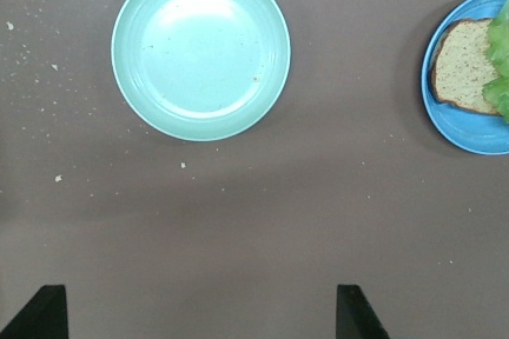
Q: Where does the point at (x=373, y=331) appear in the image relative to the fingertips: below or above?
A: Below.
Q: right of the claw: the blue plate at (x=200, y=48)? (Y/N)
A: N.
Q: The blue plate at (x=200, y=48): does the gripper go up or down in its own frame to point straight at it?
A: up
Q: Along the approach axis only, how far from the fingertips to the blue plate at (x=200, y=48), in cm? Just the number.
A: 37.0
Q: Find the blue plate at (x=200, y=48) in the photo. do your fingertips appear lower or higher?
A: Lower.
